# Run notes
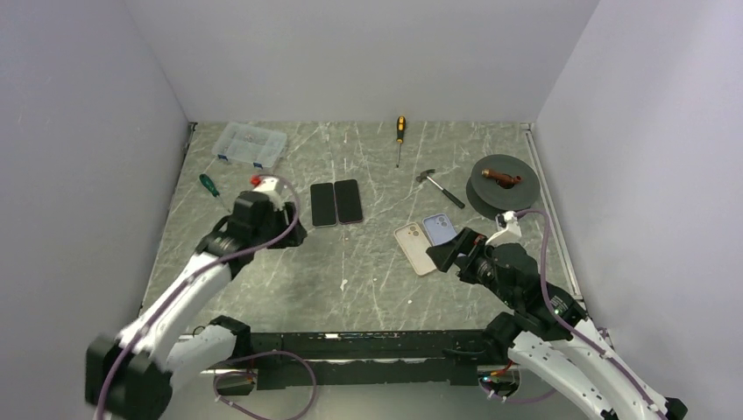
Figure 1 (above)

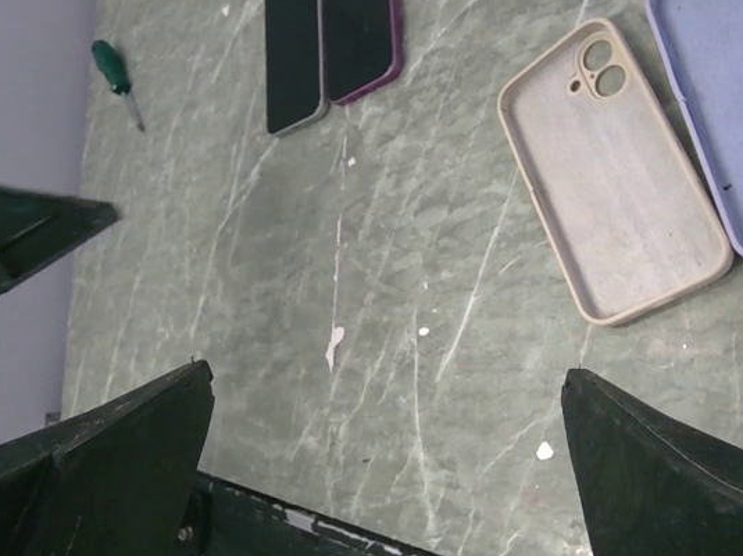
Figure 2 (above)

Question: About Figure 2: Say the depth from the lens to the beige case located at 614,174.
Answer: The depth is 30.4 centimetres.

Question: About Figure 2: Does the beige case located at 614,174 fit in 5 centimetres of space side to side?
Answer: no

